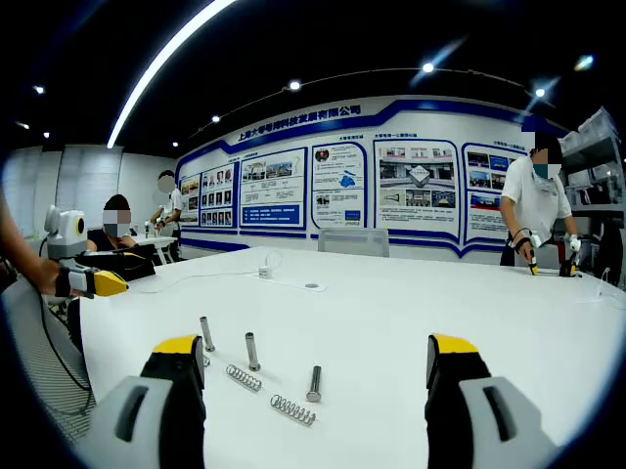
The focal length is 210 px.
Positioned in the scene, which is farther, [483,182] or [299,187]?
[299,187]

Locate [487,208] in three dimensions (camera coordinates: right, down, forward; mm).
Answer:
(1801, -358, 1599)

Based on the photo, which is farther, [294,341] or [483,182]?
[483,182]

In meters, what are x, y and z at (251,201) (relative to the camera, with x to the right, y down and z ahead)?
(-0.957, -0.604, 2.911)

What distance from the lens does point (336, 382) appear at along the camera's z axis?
217 mm

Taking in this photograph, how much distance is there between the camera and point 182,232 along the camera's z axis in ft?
12.969

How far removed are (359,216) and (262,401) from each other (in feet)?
7.226

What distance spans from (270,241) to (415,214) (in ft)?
6.275

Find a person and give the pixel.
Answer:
(536, 199)

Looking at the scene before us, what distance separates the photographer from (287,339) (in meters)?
0.321

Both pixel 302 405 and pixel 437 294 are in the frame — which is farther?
pixel 437 294

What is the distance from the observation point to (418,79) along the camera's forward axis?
5.581 feet

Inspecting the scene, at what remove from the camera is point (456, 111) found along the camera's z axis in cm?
158.5

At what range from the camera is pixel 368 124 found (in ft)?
6.816

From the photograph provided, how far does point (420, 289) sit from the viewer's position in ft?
1.807

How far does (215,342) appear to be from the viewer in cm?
28.6

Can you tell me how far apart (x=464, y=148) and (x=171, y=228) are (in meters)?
3.661

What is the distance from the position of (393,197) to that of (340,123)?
112.4 centimetres
